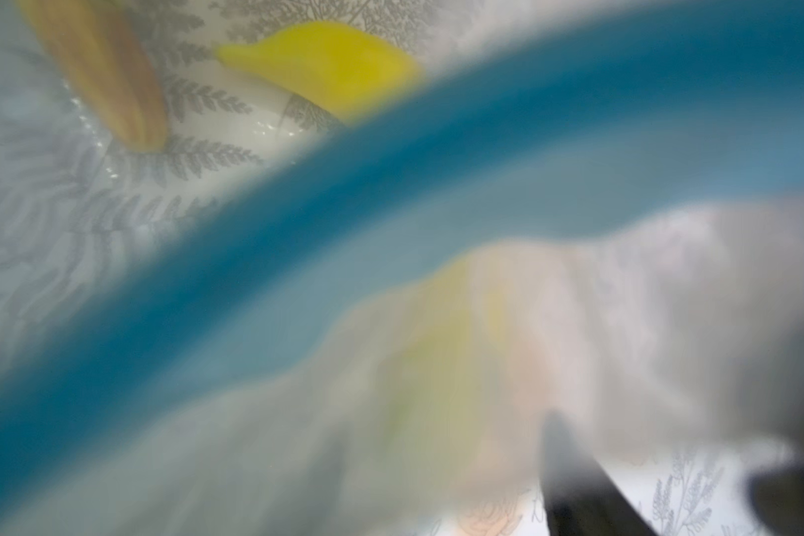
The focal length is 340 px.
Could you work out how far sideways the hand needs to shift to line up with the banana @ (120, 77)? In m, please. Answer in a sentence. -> The lateral move that lines the hand up with the banana @ (120, 77) is 0.104 m left.
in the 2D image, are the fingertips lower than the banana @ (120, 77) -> Yes.
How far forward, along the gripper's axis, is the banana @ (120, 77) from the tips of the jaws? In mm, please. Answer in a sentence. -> Measured along the approach axis, the fingertips are short of the banana @ (120, 77) by 58 mm.
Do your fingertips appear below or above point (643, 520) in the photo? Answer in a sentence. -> The fingertips appear above point (643, 520) in the photo.
